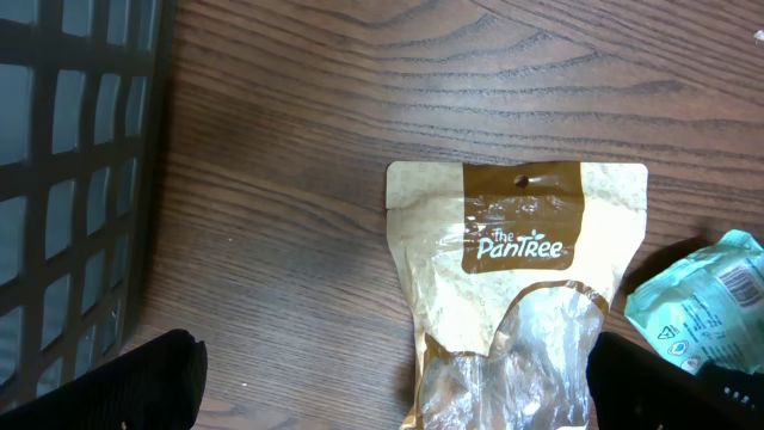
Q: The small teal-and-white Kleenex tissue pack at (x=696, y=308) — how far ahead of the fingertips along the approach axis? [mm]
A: 111 millimeters.
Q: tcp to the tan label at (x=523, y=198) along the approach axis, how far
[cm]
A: 12.7 centimeters.
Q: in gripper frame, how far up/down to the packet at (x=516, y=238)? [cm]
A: 3.5 centimeters down.
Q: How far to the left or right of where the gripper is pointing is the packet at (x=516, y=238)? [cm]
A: 7.5 centimeters to the right.
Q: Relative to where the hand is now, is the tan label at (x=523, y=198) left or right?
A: Right.
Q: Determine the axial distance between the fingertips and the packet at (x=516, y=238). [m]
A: 0.120 meters.
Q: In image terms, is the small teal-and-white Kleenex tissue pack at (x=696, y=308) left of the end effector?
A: No.
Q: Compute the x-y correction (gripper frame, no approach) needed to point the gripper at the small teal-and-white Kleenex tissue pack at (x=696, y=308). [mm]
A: 187 millimeters to the right, then 78 millimeters down.
